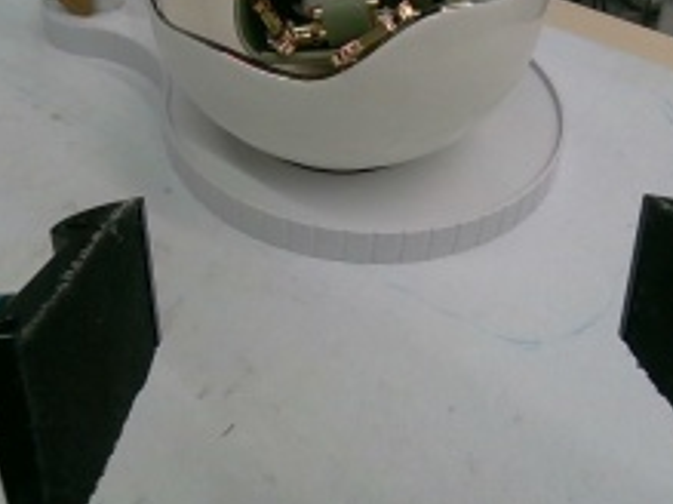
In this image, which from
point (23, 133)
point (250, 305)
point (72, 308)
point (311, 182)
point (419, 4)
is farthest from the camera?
point (23, 133)

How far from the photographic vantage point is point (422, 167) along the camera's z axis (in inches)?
10.03

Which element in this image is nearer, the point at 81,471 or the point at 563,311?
the point at 81,471

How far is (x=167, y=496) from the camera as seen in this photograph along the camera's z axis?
0.176m

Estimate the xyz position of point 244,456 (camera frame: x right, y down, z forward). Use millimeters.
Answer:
(-26, 57, 185)

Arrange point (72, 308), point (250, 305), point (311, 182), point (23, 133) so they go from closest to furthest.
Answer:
point (72, 308) < point (250, 305) < point (311, 182) < point (23, 133)

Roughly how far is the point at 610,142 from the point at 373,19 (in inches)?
6.06

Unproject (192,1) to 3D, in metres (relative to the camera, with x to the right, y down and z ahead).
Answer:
(-0.051, -0.088, 0.239)

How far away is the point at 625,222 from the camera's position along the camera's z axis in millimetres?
260

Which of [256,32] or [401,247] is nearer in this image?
[256,32]

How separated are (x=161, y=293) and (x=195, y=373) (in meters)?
0.034

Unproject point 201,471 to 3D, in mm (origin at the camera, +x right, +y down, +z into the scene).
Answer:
(-37, 61, 182)

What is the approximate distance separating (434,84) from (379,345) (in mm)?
82

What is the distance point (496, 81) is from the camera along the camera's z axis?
21.0 cm

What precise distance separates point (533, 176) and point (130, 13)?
0.669ft

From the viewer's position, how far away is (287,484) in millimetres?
180

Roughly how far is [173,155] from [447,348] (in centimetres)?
12.9

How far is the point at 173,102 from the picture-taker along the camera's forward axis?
27.3 centimetres

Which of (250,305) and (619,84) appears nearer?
(250,305)

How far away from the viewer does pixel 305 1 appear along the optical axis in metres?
0.193

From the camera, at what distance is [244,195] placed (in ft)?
0.787

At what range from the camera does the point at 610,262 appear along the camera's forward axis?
0.245 meters

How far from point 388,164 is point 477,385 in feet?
0.266
